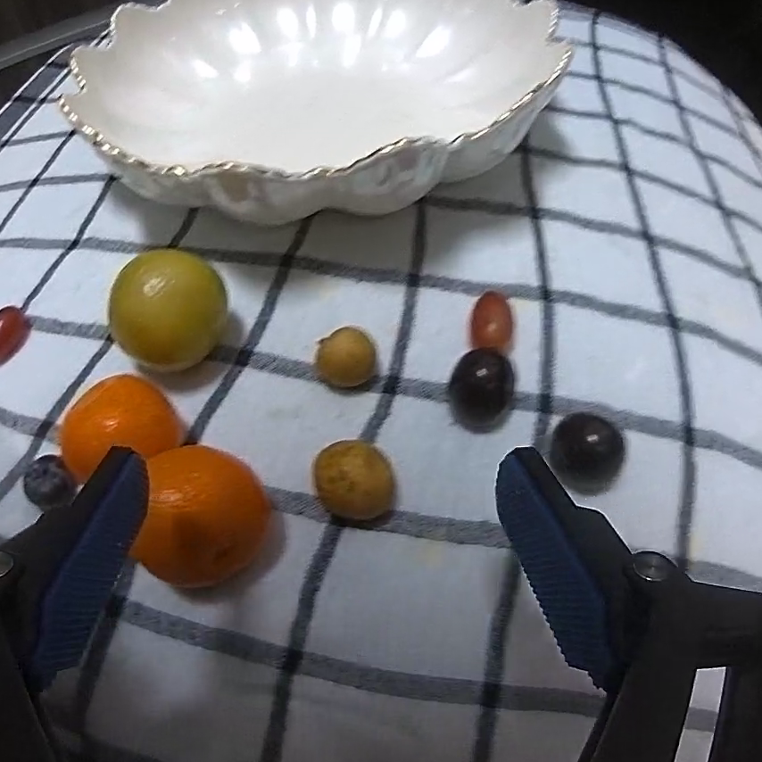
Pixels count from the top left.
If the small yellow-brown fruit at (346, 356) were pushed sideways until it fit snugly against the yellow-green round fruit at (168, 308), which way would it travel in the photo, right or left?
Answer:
Left
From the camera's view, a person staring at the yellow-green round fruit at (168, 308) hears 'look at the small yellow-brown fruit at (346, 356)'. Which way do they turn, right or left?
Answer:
Right
